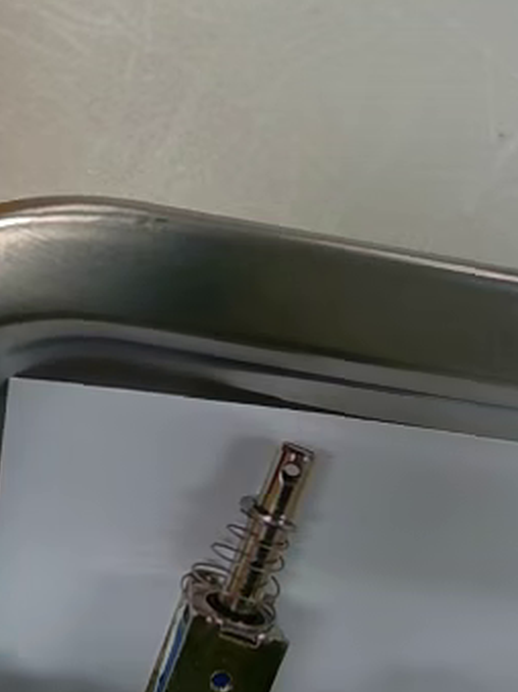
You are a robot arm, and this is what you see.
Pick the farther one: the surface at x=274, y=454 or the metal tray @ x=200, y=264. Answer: surface at x=274, y=454
